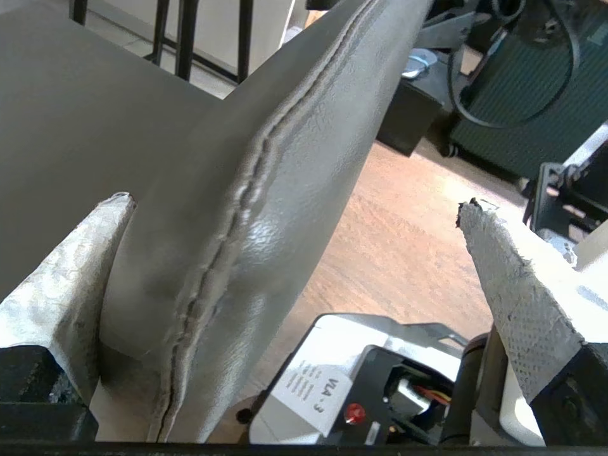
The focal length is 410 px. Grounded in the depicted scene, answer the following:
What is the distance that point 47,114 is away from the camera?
0.388 metres

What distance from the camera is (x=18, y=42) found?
1.357ft

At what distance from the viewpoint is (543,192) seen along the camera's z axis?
2.007ft

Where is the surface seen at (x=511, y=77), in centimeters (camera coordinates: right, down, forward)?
(75.7, -55.3, 159.1)

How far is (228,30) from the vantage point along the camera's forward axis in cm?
138.9

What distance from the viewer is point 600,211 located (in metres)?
0.590

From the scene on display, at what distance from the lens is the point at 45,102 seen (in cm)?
39.0

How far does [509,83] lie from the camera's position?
63.22 inches

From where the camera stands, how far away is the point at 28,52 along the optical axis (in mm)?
407

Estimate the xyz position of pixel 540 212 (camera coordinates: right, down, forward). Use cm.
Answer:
(31.7, -2.1, 58.5)

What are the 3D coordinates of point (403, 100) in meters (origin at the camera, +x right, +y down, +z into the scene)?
(0.356, -0.462, 1.538)

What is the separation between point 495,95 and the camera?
1.642m
